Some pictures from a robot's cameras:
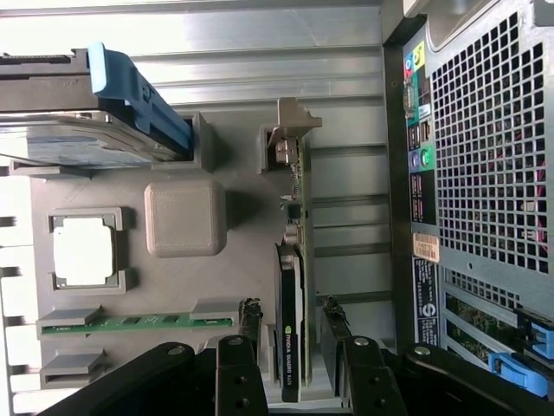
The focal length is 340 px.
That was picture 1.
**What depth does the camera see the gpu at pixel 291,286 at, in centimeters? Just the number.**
19.4

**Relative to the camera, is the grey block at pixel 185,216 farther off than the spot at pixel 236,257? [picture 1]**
no

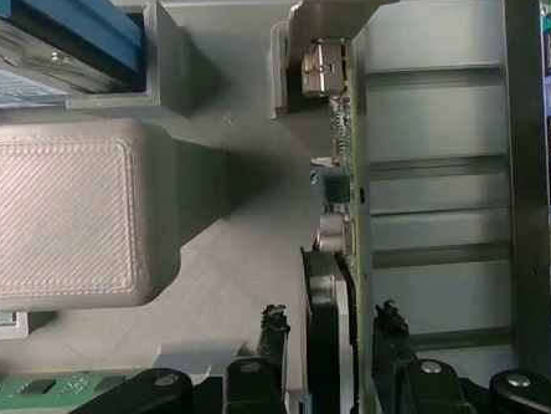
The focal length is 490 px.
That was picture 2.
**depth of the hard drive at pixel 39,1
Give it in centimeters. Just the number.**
10.6

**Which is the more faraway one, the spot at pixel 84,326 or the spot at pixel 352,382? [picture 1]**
spot at pixel 84,326

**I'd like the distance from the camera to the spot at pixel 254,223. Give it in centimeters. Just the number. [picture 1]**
27.0

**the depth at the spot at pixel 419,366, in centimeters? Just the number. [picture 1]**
9.2

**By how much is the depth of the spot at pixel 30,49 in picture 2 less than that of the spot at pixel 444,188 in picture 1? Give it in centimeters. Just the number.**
9.3

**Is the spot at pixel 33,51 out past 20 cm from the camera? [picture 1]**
yes

